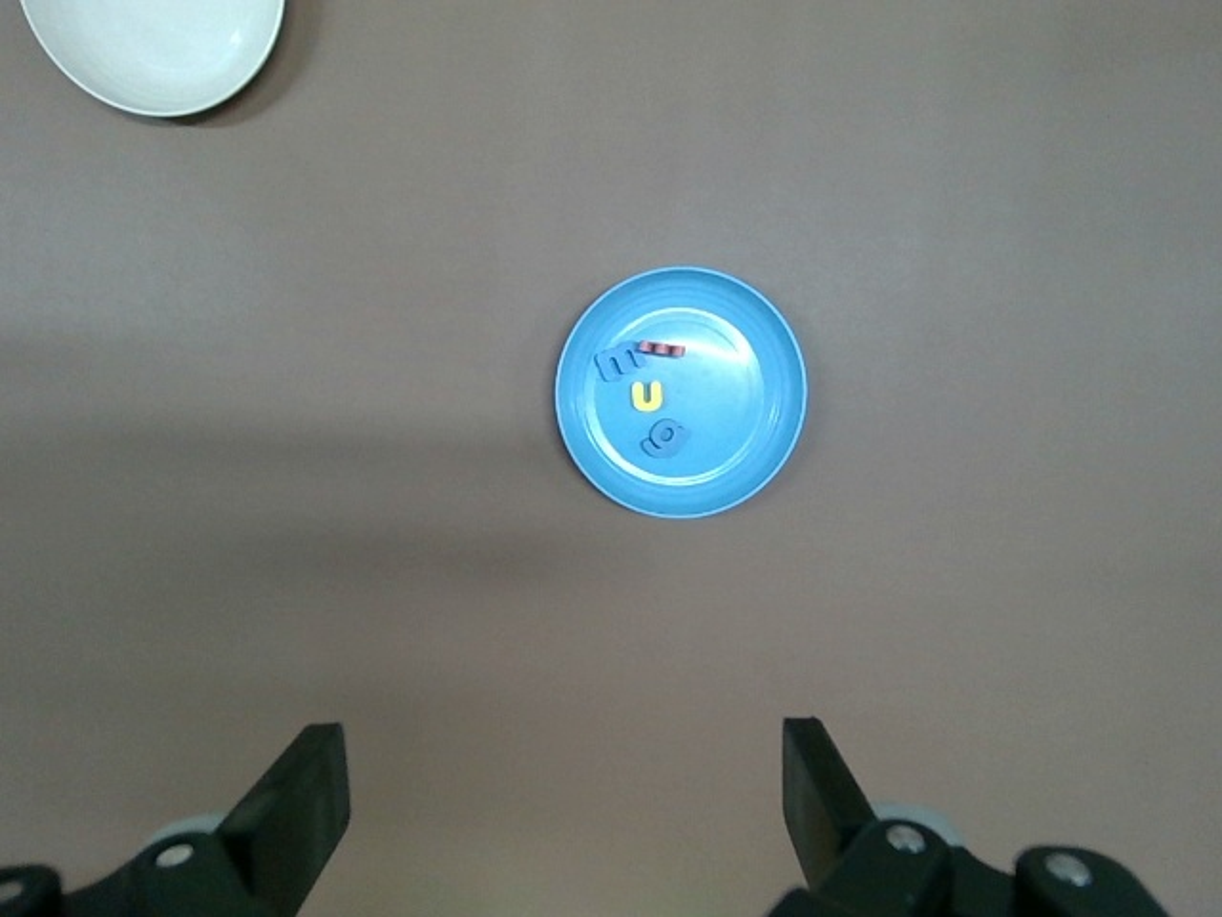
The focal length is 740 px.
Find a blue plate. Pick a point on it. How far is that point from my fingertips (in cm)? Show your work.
Where the fingertips would meet: at (566, 730), depth ≈ 16.4 cm
Blue plate: at (680, 377), depth ≈ 59.7 cm
Ahead = object depth − fingertip depth = 59.7 − 16.4 = 43.3 cm
Right of the fingertips ≈ 6.4 cm
Down from the fingertips ≈ -12.8 cm
Total distance = √(ahead² + right² + down²) = √(43.3² + 6.4² + (-12.8)²) = 45.6 cm
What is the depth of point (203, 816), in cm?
66.5
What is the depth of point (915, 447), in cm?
60.8
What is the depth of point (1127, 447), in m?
0.606
